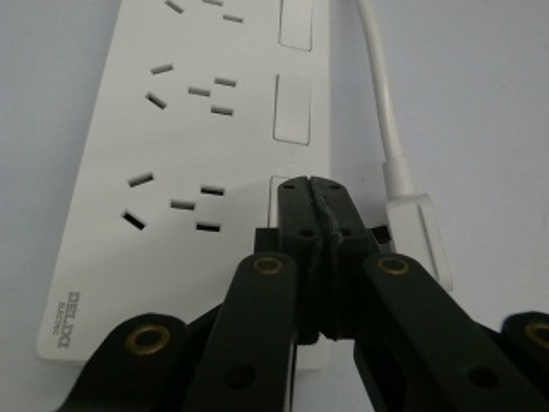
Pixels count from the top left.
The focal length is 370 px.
- What's the range from the camera to the grey brand lettering?
- ~10.6 cm
- Distance of pixel (328, 139) from the lens?
- ~14.4 cm
- From the camera, how far is pixel (115, 292)?
- ~11.1 cm
- What depth does the camera see the rectangular rocker switches at pixel (290, 107) at?
- ~14.4 cm
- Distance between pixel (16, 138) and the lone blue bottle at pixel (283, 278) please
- no lone blue bottle in view
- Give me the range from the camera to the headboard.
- not in frame
